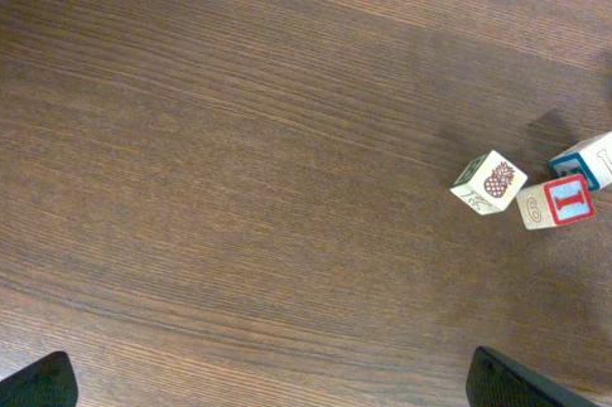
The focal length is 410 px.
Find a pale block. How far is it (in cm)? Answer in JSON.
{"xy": [488, 184], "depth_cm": 27.3}
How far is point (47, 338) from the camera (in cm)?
28.3
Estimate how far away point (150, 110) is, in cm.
30.1
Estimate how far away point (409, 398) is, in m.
0.29
